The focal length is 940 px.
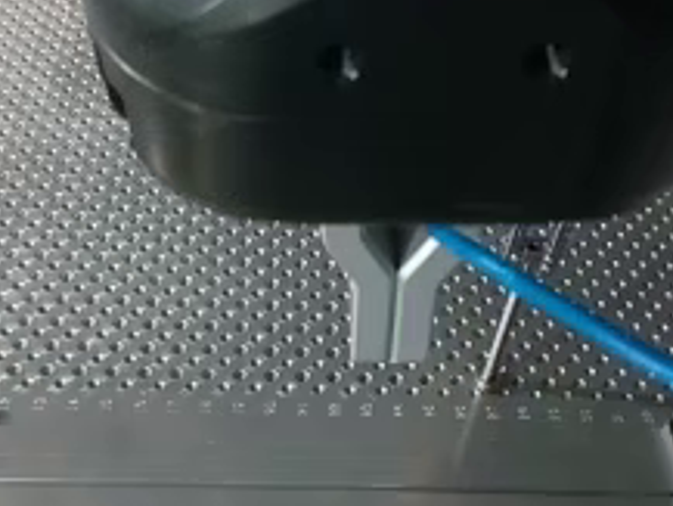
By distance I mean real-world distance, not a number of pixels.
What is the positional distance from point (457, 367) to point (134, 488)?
21.9 centimetres

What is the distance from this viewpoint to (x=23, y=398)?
565mm

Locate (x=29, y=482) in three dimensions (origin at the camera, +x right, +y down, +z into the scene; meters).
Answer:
(-0.173, 0.129, 0.524)

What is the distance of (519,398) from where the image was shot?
0.60 meters

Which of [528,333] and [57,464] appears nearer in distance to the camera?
[57,464]

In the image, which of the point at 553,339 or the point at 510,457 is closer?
the point at 510,457

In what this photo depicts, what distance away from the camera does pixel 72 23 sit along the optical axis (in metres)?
0.85

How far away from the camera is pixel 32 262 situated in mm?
645

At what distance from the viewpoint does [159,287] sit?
0.64 meters

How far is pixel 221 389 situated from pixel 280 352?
1.88 inches

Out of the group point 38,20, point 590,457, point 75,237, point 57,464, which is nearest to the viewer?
point 57,464

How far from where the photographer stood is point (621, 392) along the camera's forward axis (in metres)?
0.61

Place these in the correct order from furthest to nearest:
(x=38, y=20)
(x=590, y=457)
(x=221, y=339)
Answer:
(x=38, y=20) > (x=221, y=339) > (x=590, y=457)

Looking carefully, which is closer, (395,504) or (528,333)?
(395,504)

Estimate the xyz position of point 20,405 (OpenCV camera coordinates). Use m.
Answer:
(-0.190, 0.091, 0.561)

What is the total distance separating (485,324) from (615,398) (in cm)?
9.7

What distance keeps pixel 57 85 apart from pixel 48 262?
0.21 metres

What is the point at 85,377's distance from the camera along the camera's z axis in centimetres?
58.1

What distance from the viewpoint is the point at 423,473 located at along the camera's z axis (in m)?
0.55

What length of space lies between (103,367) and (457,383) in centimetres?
22.5

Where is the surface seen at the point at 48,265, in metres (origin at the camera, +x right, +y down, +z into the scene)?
(-0.198, 0.009, 0.645)

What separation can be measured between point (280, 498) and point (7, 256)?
0.26m

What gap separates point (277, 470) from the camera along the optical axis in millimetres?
545
